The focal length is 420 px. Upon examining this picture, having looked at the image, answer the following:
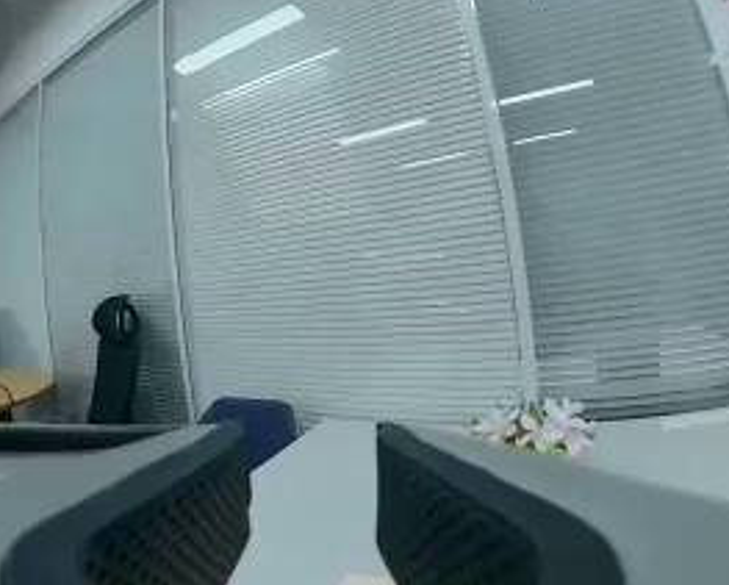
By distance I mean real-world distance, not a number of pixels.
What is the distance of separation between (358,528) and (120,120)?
1.666 metres

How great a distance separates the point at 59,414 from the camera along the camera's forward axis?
184.1 cm

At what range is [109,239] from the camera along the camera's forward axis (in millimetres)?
1517

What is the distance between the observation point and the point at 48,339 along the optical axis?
6.009 ft

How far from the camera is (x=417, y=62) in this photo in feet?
3.154

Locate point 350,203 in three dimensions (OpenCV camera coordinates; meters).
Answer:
(-0.034, -0.232, 1.079)

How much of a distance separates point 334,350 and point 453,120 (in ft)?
2.204

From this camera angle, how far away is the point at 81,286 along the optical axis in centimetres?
163.9

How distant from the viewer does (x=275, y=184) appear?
1.165 m

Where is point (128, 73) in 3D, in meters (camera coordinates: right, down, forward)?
(-0.970, -0.891, 1.404)

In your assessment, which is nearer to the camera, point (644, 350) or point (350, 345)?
point (644, 350)

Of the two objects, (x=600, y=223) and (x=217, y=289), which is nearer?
(x=600, y=223)

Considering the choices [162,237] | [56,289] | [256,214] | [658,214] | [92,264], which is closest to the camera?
[658,214]

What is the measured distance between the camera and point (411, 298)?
1.042 metres

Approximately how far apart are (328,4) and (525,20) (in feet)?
1.849

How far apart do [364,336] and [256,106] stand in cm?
76.2

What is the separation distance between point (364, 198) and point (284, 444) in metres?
0.669

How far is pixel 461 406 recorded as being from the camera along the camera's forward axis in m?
1.021

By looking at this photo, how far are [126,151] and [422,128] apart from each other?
1.199 meters

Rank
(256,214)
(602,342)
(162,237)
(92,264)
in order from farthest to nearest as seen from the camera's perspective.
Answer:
(92,264), (162,237), (256,214), (602,342)

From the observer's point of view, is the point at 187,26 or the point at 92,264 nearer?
the point at 187,26

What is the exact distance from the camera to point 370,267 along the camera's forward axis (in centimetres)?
107.8

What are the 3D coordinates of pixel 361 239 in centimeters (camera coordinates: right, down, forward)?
(-0.6, -13.6, 107.9)
